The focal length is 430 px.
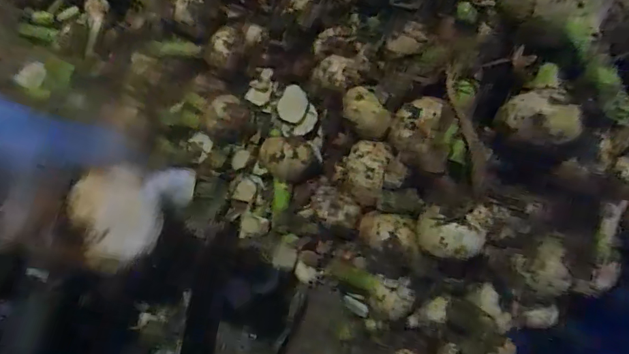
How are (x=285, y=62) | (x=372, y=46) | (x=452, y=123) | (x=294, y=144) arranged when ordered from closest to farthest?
(x=452, y=123)
(x=372, y=46)
(x=294, y=144)
(x=285, y=62)

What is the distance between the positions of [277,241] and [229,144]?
0.120 m

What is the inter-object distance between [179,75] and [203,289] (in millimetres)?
249

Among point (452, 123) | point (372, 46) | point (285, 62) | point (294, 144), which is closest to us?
point (452, 123)

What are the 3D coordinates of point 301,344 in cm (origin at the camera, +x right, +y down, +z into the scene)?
(-1.4, 17.3, 44.8)

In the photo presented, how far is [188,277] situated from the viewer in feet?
1.504

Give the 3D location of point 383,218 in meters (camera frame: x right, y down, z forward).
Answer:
(0.058, 0.035, 0.368)

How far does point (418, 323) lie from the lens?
1.409 feet

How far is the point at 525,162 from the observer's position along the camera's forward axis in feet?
1.096

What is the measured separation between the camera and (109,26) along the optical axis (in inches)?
20.24

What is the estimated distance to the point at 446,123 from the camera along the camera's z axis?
1.119 ft

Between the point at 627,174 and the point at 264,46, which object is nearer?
the point at 627,174

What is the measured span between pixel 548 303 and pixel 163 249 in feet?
1.257

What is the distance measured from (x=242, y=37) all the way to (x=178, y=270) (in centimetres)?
27.2

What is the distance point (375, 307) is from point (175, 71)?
348 millimetres

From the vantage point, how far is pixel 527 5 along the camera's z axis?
293 millimetres

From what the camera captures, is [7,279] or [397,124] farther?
[7,279]

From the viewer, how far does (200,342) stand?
0.441m

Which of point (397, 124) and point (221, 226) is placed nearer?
point (397, 124)

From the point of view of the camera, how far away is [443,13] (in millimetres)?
355

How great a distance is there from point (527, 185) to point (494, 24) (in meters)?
0.127

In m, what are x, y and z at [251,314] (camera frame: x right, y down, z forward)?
(-0.066, 0.144, 0.454)

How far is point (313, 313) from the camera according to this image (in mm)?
454
